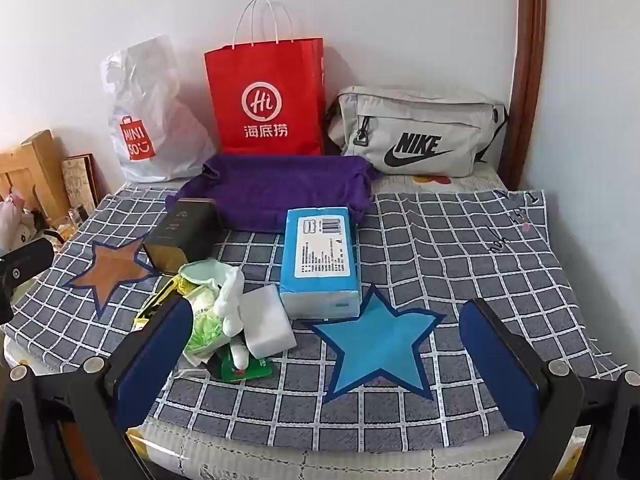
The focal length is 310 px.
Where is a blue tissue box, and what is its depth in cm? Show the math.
Pixel: (318, 272)
Endpoints: (282, 264), (355, 262)
Apparent size = sqrt((355 - 282)^2 + (264 - 262)^2) = 73 px
Real size ≈ 8.7 cm
Depth = focal length * real size / apparent size = 310 * 8.7 / 73 = 36.9 cm
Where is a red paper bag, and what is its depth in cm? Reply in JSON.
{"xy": [267, 92], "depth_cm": 59.2}
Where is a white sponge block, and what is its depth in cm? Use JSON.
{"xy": [267, 329], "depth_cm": 31.9}
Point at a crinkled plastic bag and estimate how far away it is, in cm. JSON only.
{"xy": [160, 143], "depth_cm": 57.7}
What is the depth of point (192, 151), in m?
0.637
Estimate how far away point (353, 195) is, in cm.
53.9
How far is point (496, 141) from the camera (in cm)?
73.7
